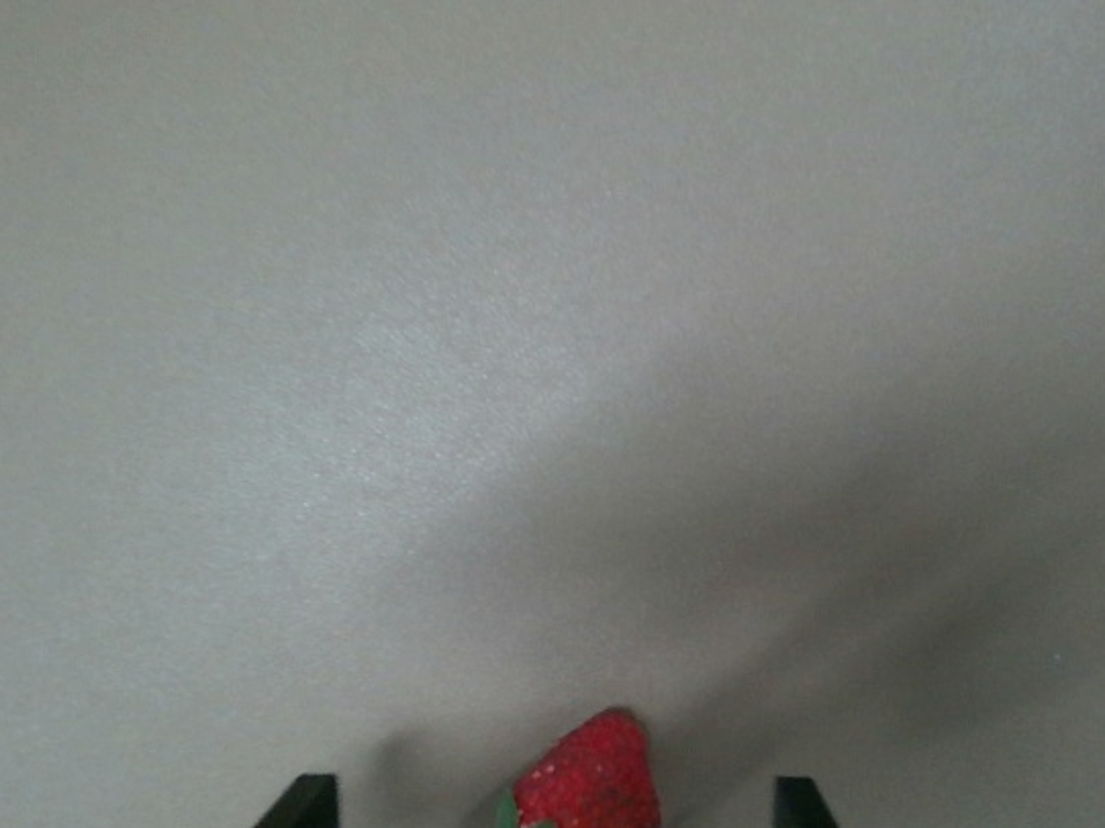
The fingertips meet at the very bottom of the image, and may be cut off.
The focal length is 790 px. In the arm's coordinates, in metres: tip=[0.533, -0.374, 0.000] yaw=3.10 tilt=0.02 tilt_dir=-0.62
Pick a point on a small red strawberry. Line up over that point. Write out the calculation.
Small red strawberry: pixel (581, 816)
Going straight down, the gripper lands at: (557, 799)
Gap right in the picture ≈ 0.006 m
Gap up in the picture ≈ 0.003 m
Picture right, in the arm's axes = (cos(yaw), sin(yaw)) = (cos(3.10), sin(3.10)) = (-0.999, 0.042)
Picture up, in the arm's axes = (-sin(yaw), cos(yaw)) = (-0.042, -0.999)
Move = gap right × picture right + gap up × picture up = 0.006 × (-0.999, 0.042) + 0.003 × (-0.042, -0.999) = (-0.006, -0.003) m
New position = tip + move = (0.533, -0.374) + (-0.006, -0.003) = (0.527, -0.377) m
Length of the move = √((-0.006)² + (-0.003)²) = 0.007 m
Lined up to begin with (within 0.02 m)? 0.007 < 0.02, so yes
